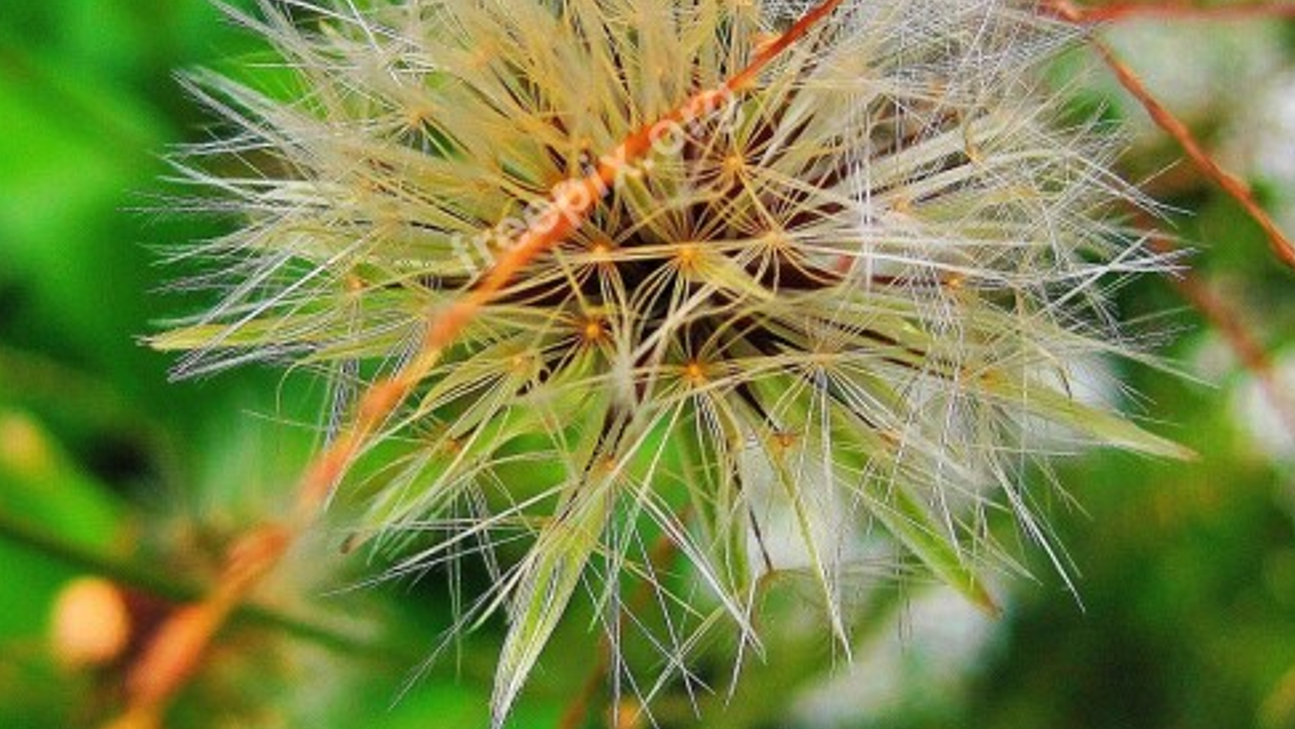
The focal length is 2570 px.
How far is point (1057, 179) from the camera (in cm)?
9.8
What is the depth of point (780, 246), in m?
0.097
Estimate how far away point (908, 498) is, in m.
0.097
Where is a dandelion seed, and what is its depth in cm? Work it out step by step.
Position in the image: (700, 270)
Edge pixels: (206, 78), (1155, 445)
Size in the image = √((1155 - 206)² + (445 - 78)²) = 1017 px
Actual size ≈ 3.8 cm
Distance = focal length × actual size / size in the image = 2570 × 3.8 / 1017 = 9.6 cm
